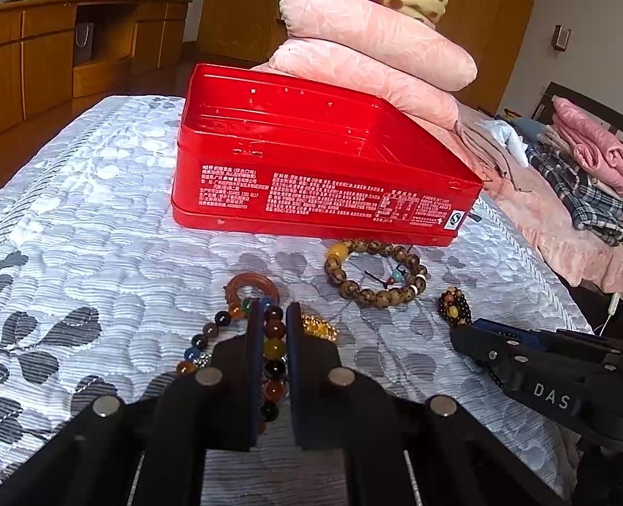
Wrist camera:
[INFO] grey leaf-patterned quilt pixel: x=57, y=258
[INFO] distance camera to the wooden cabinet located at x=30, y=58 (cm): 88.5
